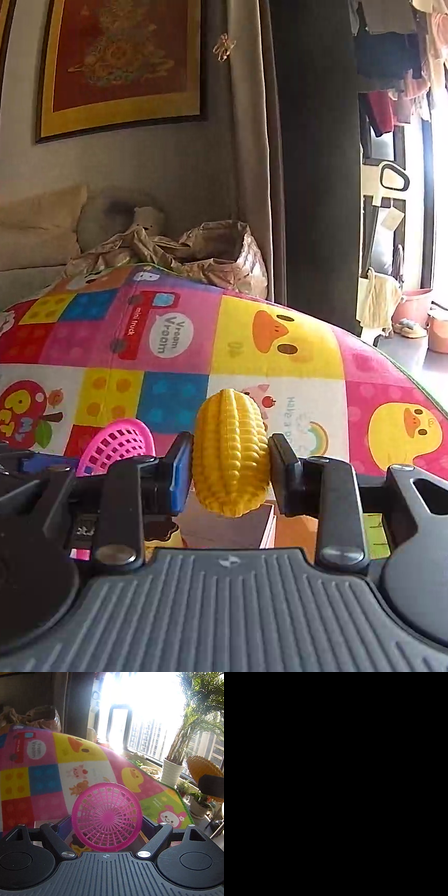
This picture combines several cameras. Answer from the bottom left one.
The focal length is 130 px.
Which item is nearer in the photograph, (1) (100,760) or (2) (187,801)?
(1) (100,760)

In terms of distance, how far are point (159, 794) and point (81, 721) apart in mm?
777

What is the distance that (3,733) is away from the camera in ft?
1.175

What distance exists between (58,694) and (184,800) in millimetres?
1797

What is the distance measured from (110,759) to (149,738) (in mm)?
2102

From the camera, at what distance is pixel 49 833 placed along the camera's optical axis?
76mm

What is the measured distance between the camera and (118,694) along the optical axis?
248.6cm

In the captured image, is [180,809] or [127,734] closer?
[180,809]

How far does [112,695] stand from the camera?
103.47 inches

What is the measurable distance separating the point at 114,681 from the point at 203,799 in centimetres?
289.5

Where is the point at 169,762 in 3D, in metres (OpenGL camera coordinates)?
(0.743, 0.273, -1.541)

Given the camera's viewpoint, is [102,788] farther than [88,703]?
No

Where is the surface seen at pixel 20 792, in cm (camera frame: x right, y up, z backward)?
(-26.8, -2.3, -30.7)

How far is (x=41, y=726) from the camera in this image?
51.0cm

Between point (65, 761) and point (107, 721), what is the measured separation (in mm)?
3143

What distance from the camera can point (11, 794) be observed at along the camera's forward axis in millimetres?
290

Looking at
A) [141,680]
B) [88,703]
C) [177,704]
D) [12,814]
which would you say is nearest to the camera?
[12,814]

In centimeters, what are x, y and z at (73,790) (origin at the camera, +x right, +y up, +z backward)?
(-12.0, -1.9, -39.0)

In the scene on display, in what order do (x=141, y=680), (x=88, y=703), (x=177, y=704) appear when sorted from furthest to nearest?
(x=141, y=680)
(x=177, y=704)
(x=88, y=703)

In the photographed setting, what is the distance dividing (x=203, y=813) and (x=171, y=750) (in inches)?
36.69

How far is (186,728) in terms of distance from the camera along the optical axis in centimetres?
132.0

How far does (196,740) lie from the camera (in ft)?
5.593

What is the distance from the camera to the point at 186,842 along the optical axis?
0.065 meters
